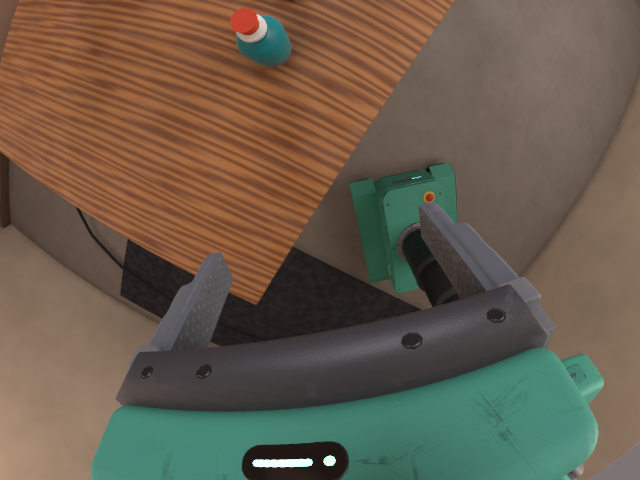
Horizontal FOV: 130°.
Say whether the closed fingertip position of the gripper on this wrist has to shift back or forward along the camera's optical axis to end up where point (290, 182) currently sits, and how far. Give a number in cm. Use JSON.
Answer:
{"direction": "forward", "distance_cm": 29.8}

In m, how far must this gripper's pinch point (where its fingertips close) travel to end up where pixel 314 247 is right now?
1.253

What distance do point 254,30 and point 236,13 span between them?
2.6 centimetres

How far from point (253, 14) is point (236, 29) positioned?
21mm

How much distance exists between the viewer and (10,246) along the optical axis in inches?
46.82

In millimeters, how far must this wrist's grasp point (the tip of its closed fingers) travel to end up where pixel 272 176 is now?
320

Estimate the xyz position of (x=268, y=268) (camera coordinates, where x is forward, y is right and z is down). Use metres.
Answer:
(0.528, -0.098, 0.054)

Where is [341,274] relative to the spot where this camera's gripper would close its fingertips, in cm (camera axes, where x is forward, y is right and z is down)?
(131.8, 11.3, 17.8)

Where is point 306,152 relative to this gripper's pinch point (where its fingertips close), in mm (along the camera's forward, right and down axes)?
(275, -21, -139)

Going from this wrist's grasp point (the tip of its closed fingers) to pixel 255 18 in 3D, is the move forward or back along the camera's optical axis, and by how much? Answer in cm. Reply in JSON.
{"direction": "forward", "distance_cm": 4.5}

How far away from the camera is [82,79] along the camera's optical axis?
13.20 inches

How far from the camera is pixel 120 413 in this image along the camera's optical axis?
0.050 m

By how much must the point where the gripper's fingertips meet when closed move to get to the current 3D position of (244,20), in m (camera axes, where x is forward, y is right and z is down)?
(0.046, -0.069, -0.204)

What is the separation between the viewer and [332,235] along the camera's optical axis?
1374mm

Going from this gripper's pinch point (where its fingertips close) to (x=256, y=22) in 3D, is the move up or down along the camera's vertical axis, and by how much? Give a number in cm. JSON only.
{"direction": "up", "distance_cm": 20.1}

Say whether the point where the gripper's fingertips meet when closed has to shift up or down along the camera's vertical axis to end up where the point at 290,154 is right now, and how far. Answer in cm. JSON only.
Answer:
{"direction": "up", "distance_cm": 13.7}

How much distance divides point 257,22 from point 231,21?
1.05 inches

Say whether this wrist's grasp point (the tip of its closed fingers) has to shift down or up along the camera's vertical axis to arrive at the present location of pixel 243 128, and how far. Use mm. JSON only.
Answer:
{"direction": "up", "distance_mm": 176}

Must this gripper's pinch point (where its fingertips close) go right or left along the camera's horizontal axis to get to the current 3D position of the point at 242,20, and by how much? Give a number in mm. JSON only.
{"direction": "left", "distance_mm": 71}

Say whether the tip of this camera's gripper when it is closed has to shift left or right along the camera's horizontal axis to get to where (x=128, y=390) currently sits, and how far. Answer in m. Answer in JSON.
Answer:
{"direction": "left", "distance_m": 0.053}
